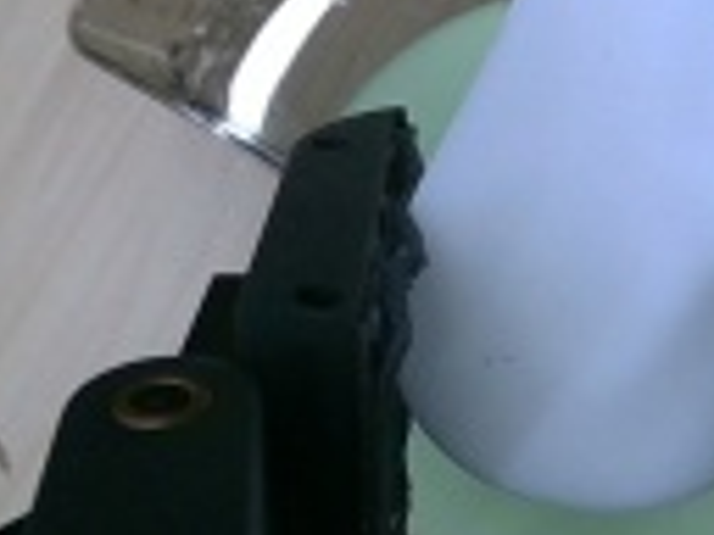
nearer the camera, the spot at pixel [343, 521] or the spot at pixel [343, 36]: the spot at pixel [343, 521]
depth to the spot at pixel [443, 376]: 9.9 centimeters
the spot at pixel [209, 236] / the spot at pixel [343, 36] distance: 8.9 centimeters
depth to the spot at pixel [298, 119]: 44.2 centimeters
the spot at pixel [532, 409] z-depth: 9.5 centimeters
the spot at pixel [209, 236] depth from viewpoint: 45.4 centimeters
